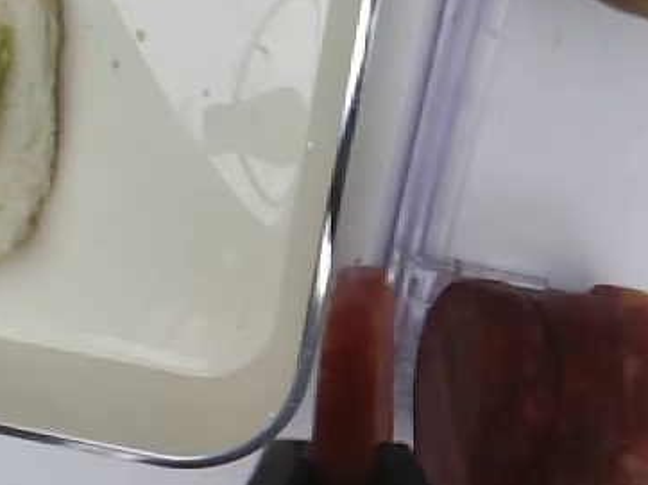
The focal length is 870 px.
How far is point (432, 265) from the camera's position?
20.1 centimetres

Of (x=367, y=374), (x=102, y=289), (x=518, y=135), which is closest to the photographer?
(x=367, y=374)

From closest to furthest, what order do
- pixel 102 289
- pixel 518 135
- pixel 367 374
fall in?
pixel 367 374 < pixel 518 135 < pixel 102 289

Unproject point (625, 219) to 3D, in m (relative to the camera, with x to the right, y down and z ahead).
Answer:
(0.067, -0.005, 0.193)

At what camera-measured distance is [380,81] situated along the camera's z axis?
0.618 ft

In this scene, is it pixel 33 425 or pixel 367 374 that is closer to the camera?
pixel 367 374

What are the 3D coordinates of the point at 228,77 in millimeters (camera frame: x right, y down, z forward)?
(-21, -35, 190)

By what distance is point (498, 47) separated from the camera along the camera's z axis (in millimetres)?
183

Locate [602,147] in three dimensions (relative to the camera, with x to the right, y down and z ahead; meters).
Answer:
(0.060, -0.020, 0.188)

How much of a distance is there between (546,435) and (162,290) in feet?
0.326

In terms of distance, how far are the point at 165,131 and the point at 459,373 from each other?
0.279 feet

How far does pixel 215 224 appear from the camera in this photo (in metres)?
0.202

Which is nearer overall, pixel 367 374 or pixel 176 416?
pixel 367 374

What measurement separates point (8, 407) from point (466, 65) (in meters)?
0.129

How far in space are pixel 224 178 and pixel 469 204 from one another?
0.182ft

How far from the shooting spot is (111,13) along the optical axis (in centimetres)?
18.8

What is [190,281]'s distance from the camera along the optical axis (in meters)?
0.207

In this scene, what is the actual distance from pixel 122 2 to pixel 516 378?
11.2 cm

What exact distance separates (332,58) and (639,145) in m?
0.068

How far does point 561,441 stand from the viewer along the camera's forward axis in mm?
150

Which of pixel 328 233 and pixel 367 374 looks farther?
pixel 328 233

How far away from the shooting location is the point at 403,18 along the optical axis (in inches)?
7.23

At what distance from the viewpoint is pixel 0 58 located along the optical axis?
0.577 feet
